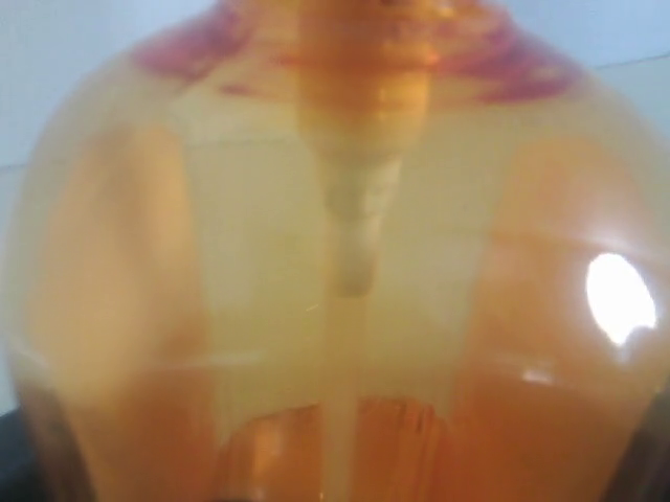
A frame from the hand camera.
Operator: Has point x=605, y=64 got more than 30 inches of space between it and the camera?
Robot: No.
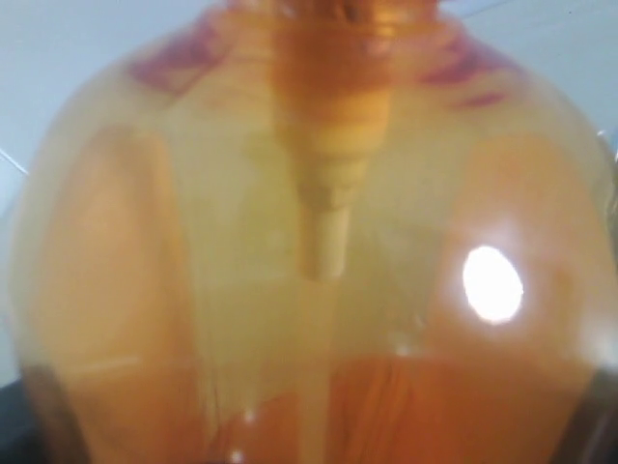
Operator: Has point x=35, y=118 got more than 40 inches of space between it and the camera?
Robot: No.
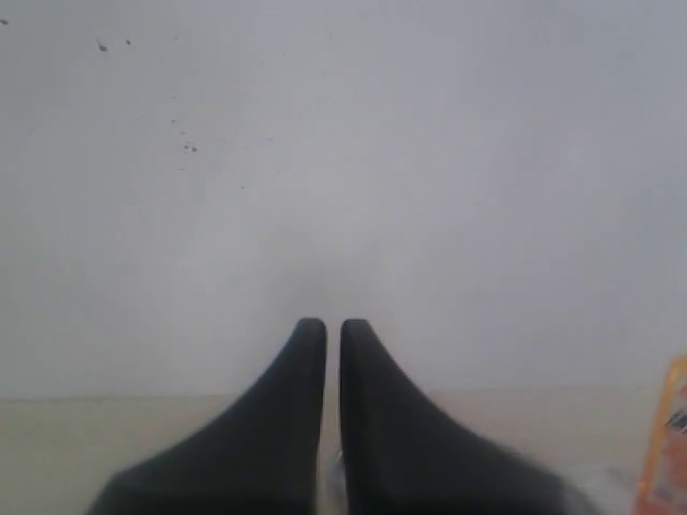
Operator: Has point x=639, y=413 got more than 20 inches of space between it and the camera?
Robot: Yes.
